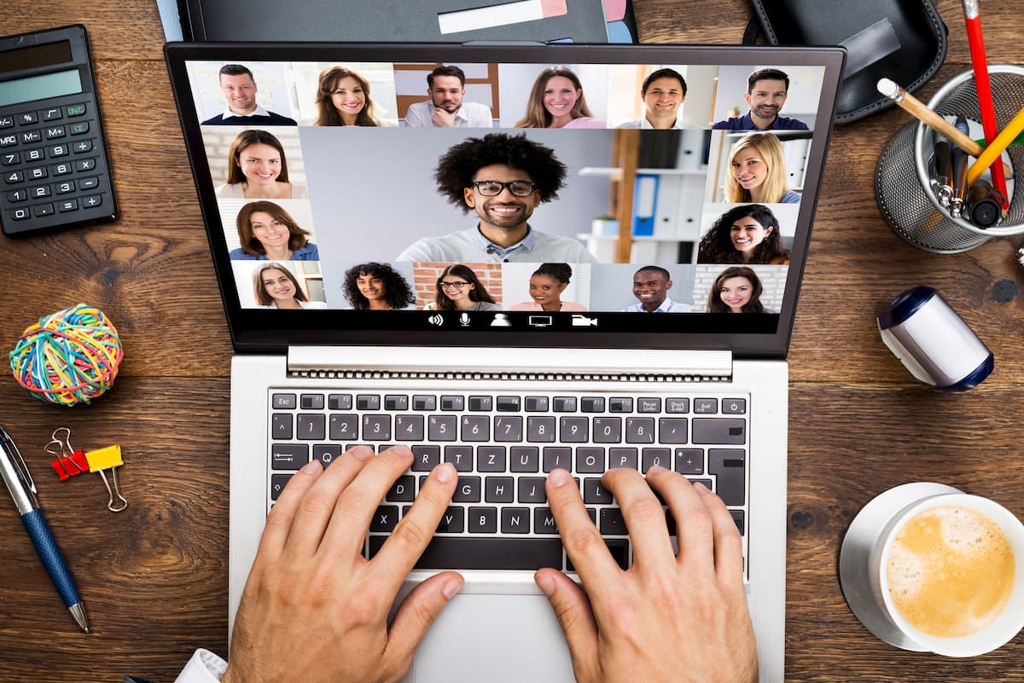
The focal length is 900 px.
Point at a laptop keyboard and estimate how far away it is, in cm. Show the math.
Pixel: (518, 458)
Edge pixels: (272, 458), (743, 462)
Apparent size = sqrt((743 - 272)^2 + (462 - 458)^2) = 471 px
Real size ≈ 27.0 cm
Distance = focal length * real size / apparent size = 900 * 27.0 / 471 = 51.6 cm
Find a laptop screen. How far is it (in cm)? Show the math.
Pixel: (510, 193)
Edge pixels: (198, 188), (812, 198)
Apparent size = sqrt((812 - 198)^2 + (198 - 188)^2) = 614 px
Real size ≈ 32.9 cm
Distance = focal length * real size / apparent size = 900 * 32.9 / 614 = 48.2 cm
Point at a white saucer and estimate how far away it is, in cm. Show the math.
Pixel: (864, 549)
Edge pixels: (865, 627), (892, 488)
Apparent size = sqrt((892 - 865)^2 + (627 - 488)^2) = 142 px
Real size ≈ 8.4 cm
Distance = focal length * real size / apparent size = 900 * 8.4 / 142 = 53.2 cm
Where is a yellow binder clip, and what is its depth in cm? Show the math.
Pixel: (107, 463)
Edge pixels: (101, 448), (119, 512)
Apparent size = sqrt((119 - 101)^2 + (512 - 448)^2) = 66 px
Real size ≈ 4.1 cm
Distance = focal length * real size / apparent size = 900 * 4.1 / 66 = 55.9 cm
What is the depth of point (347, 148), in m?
0.473
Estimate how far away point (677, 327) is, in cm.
51.5
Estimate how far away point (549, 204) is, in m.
0.483
